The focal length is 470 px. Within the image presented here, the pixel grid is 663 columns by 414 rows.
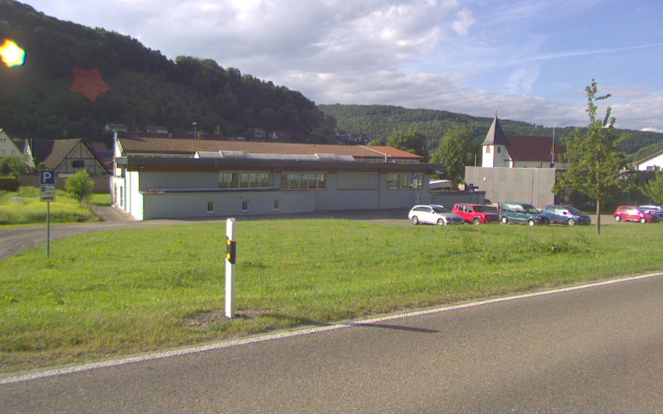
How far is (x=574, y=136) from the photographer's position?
24285 millimetres

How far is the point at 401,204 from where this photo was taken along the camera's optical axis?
50.9m

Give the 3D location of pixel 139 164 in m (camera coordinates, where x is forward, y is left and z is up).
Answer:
(37.76, 15.76, 3.36)

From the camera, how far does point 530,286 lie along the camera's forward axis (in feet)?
25.0

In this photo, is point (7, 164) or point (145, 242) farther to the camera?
point (7, 164)

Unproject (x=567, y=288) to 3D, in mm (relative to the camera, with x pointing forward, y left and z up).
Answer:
(7440, -3542, -1183)

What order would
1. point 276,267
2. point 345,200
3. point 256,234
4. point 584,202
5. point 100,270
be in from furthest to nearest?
point 584,202, point 345,200, point 256,234, point 276,267, point 100,270

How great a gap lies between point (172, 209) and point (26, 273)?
29.0 metres

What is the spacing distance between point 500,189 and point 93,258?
61154 millimetres

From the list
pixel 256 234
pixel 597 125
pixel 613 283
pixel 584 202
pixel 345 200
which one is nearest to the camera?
pixel 613 283

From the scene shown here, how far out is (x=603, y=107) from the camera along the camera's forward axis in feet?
77.2

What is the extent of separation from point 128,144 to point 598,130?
1909 inches

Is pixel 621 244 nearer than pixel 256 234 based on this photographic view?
Yes

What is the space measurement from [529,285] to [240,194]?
3481cm

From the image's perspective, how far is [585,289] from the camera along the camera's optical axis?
740 cm

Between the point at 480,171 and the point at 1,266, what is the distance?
2556 inches

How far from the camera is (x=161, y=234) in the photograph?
20602mm

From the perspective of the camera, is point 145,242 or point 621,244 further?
point 145,242

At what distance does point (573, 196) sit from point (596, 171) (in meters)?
41.5

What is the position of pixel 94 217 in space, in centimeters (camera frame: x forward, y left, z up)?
(3339, 1723, -75)

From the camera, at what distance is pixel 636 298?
22.7 feet

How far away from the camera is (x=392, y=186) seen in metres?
51.2

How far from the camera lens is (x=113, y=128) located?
199 ft
